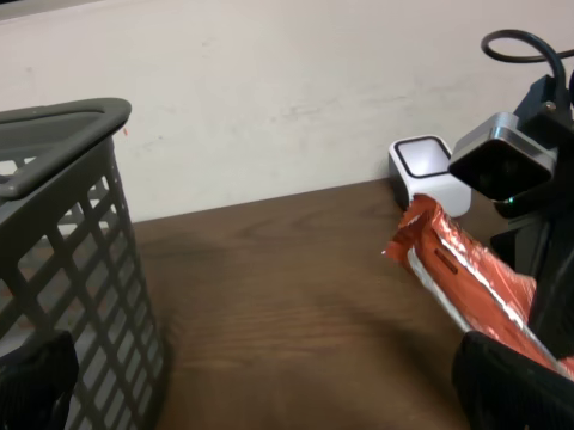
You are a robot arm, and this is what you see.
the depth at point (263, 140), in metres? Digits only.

0.649

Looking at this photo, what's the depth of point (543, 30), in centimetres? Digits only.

61.3

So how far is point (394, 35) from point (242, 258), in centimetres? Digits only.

40.4

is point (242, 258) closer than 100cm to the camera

yes

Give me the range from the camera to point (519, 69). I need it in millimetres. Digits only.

638

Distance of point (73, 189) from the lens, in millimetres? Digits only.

222

